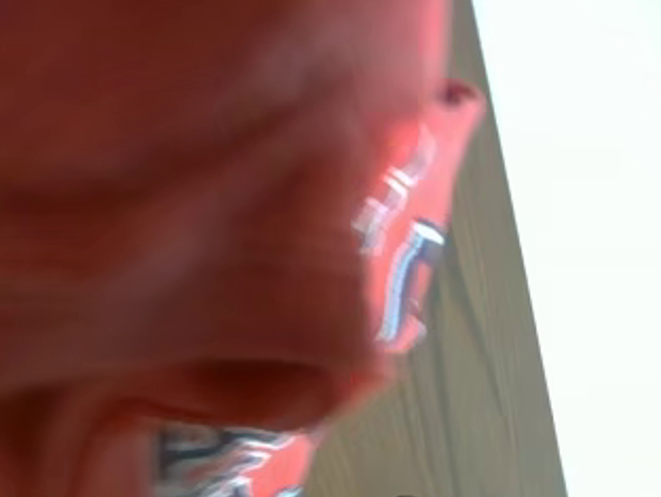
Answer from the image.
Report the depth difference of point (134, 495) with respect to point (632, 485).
Estimated -37.6 cm.
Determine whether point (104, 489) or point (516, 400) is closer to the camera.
Point (104, 489) sits closer.
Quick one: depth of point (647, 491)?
Approximately 50.4 cm.
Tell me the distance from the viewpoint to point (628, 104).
40.7 cm from the camera.
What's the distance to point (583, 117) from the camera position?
Looks like 42.1 cm.
